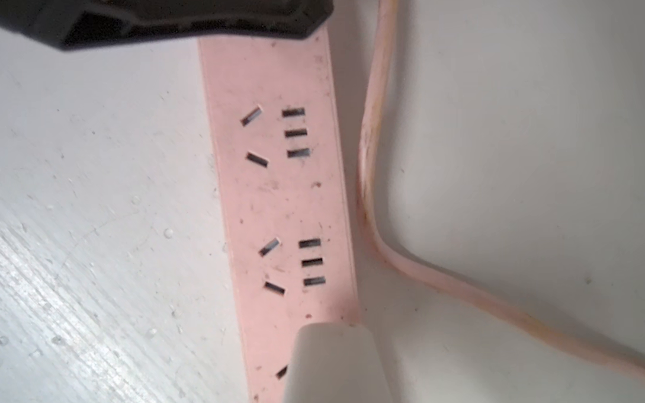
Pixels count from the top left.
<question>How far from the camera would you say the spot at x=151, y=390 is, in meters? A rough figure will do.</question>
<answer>Around 0.16 meters.</answer>
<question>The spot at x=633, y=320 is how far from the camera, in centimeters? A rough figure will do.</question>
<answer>Roughly 17 centimeters from the viewpoint.</answer>
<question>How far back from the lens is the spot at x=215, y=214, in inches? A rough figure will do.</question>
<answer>Looks like 7 inches.</answer>
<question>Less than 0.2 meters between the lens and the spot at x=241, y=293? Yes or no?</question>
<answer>yes</answer>
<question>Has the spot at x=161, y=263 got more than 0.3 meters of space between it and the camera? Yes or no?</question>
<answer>no</answer>
